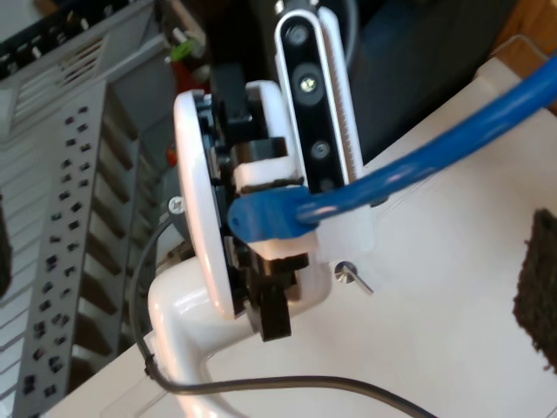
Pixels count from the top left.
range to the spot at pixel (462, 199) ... 1.65 m
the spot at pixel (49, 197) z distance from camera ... 2.72 m
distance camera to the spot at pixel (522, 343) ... 1.50 m
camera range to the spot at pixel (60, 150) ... 2.81 m
